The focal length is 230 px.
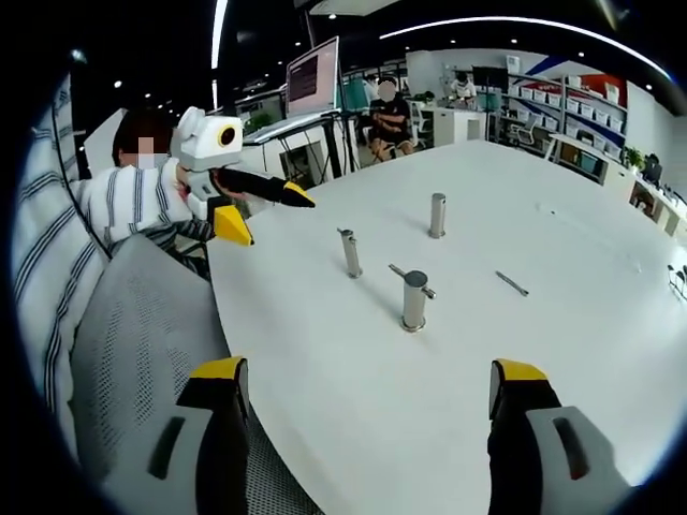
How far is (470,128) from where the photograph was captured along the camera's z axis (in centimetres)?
283.1

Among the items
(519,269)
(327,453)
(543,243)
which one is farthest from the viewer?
(543,243)

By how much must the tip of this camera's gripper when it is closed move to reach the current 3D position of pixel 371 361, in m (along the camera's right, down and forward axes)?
(0.009, 0.029, 0.073)

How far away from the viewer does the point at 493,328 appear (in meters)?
0.199

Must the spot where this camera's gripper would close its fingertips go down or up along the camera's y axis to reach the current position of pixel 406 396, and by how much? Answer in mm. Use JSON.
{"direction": "down", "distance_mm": 51}

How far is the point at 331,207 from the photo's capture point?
443mm

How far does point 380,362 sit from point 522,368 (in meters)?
0.137

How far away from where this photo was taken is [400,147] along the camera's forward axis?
2064mm

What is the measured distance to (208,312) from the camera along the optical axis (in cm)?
27.6

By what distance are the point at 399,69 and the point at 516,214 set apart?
5.986 metres

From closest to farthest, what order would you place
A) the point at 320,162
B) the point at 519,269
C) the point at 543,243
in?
the point at 519,269, the point at 543,243, the point at 320,162

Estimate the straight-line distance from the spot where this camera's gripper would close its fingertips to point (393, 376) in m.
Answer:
0.075

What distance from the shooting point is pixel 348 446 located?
139 mm

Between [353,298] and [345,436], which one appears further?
[353,298]

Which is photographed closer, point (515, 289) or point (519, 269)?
point (515, 289)

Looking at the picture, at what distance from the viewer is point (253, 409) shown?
0.168m

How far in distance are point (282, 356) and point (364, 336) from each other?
0.286 feet

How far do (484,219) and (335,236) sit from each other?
0.844 feet

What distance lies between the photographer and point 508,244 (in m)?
0.293

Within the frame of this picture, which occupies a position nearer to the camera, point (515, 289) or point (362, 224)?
point (515, 289)

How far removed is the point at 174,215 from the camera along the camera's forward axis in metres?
0.234

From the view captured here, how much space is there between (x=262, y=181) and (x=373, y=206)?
224mm

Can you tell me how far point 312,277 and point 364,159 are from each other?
9.141 ft

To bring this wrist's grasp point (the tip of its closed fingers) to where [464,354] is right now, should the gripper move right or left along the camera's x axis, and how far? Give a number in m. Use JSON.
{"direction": "right", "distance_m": 0.096}

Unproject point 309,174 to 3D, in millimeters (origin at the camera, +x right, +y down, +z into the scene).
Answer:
(-576, -1062, 2525)

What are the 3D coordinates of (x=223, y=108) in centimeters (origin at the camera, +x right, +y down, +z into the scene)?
(-290.5, -334.9, 343.5)

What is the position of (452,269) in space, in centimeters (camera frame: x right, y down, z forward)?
(11.9, 0.8, 27.2)
